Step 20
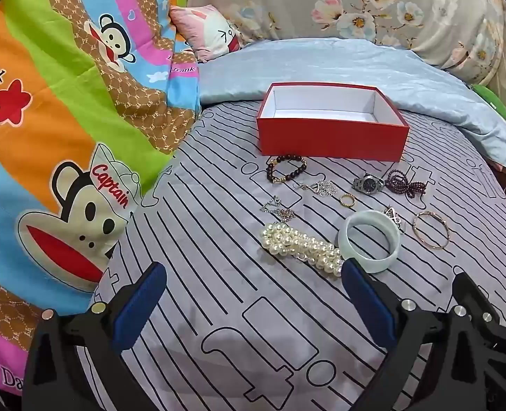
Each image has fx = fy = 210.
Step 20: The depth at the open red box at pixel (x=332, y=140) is 0.283 m.
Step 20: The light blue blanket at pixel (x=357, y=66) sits 0.560 m from the camera.
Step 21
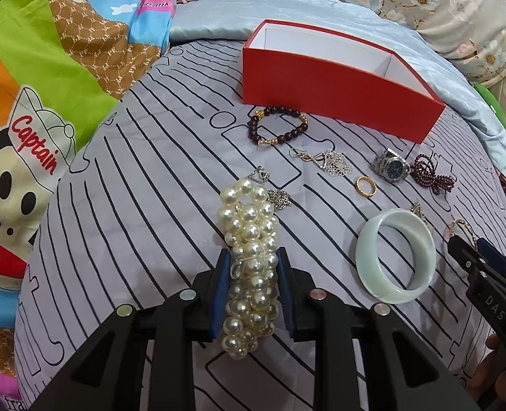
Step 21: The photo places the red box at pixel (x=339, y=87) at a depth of 0.173 m.
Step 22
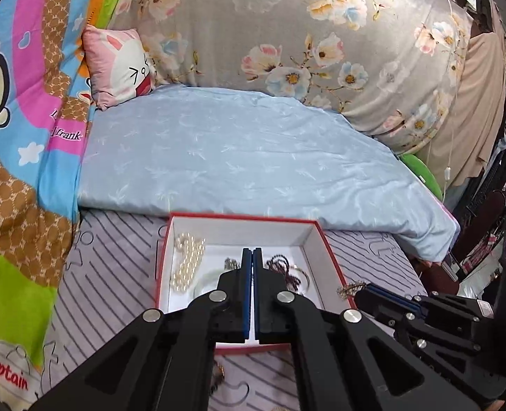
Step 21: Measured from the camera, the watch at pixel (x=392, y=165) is 0.165 m away.
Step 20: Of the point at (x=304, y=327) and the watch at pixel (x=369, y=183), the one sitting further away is the watch at pixel (x=369, y=183).
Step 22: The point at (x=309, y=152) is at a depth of 0.628 m.
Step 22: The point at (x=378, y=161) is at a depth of 0.797 m.
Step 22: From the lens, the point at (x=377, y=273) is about 0.356 m away.
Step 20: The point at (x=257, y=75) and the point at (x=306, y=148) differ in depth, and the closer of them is the point at (x=306, y=148).
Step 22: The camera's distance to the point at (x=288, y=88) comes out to 0.963 m.
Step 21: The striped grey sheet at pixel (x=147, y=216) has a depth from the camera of 0.145 m.
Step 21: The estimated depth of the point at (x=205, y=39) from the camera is 0.326 m.
